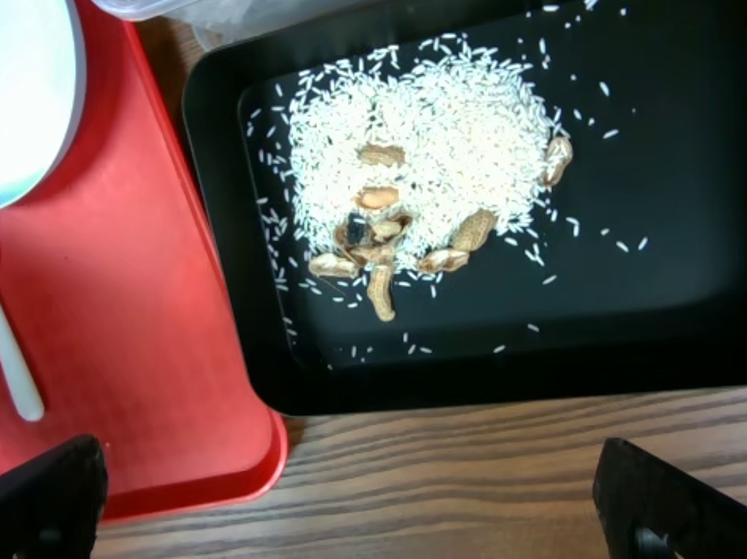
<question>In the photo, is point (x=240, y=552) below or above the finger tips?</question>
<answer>below</answer>
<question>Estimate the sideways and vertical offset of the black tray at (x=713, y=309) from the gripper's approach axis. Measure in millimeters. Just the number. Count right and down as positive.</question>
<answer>(175, 46)</answer>
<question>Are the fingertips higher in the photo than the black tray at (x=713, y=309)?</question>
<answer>no</answer>
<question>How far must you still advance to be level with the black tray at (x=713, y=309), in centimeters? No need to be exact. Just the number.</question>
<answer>15</answer>
